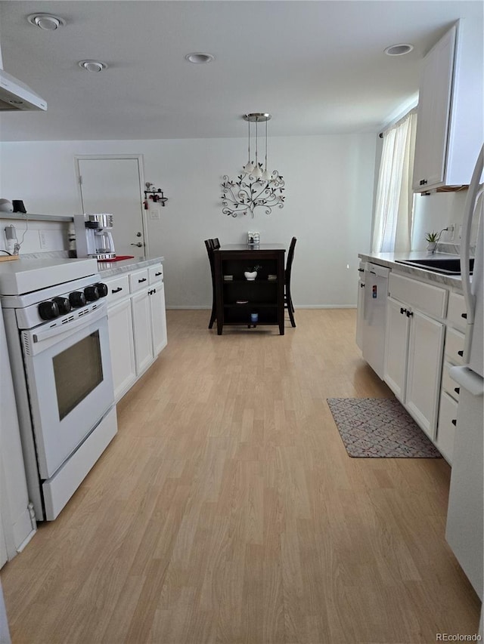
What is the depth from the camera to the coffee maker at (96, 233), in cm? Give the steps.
Edges: (97, 214), (97, 259)
Real span parallel to the image plane ≈ 32.0 cm
Apparent span = 259 − 214 = 45 px
Focal length ≈ 410 px
Depth = focal length × real span / apparent span = 410 × 32.0 / 45 = 291.6 cm
